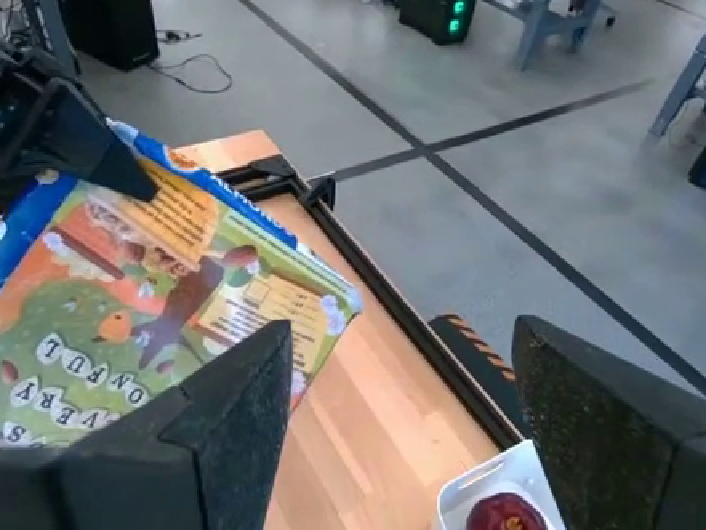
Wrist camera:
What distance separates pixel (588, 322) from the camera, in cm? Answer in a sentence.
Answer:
From where the picture was taken, pixel (588, 322) is about 187.7 centimetres away.
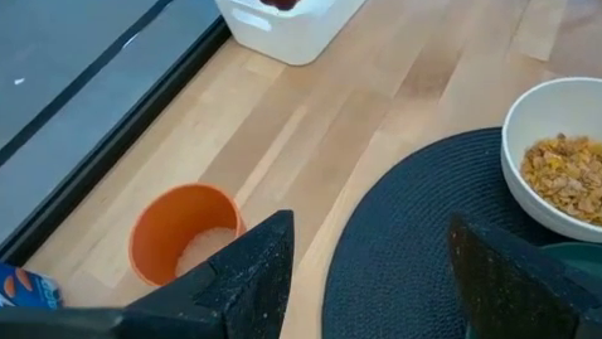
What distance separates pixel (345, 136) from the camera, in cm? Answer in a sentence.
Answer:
From where the picture was taken, pixel (345, 136) is about 43.9 centimetres away.
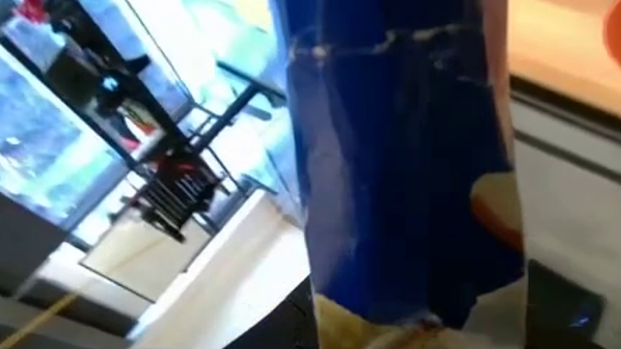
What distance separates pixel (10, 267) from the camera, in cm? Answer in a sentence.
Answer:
From where the picture was taken, pixel (10, 267) is about 368.9 centimetres away.
